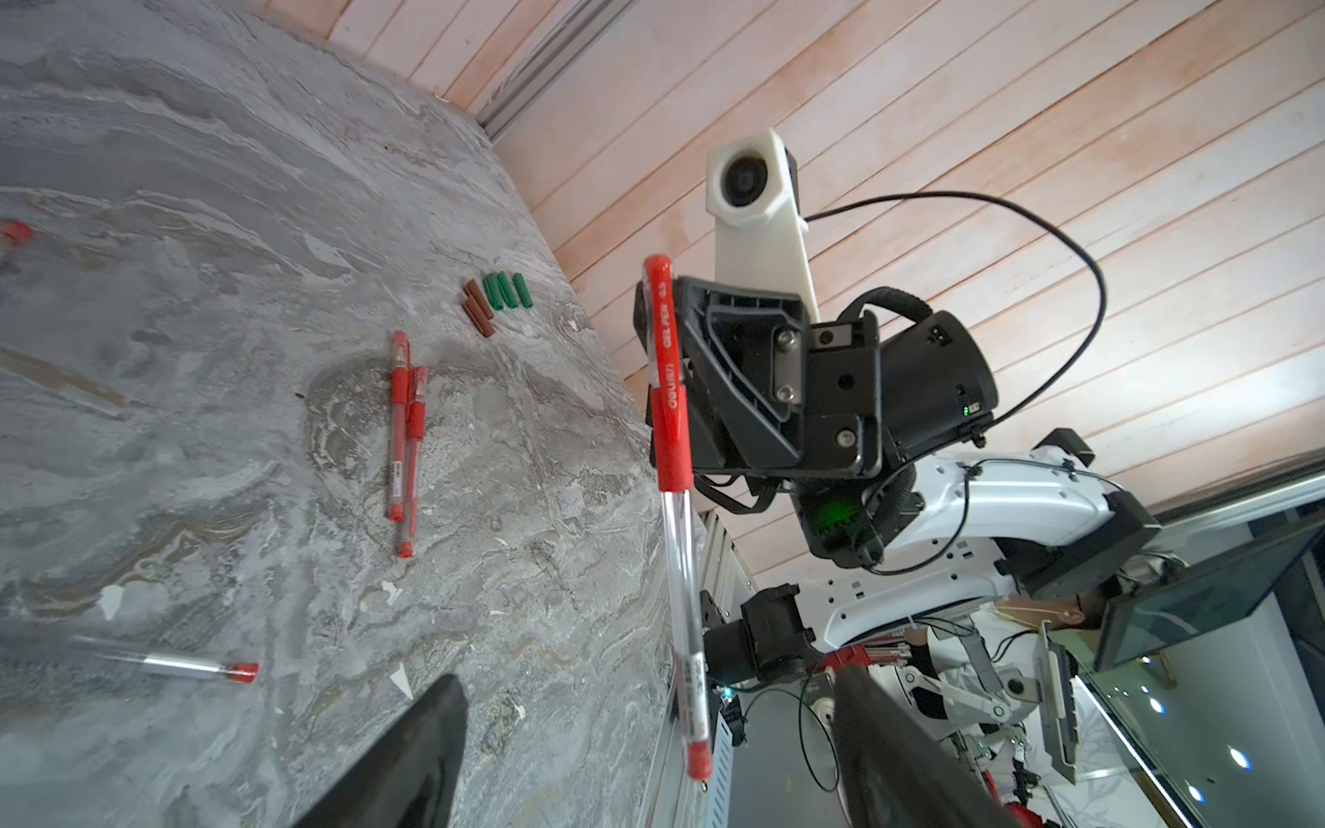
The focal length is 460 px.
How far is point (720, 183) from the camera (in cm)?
21.6
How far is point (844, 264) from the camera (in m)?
0.717
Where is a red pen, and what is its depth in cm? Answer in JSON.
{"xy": [421, 372], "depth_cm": 37.5}
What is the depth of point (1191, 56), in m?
0.571
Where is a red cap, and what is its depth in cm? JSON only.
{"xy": [241, 674], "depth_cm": 20.6}
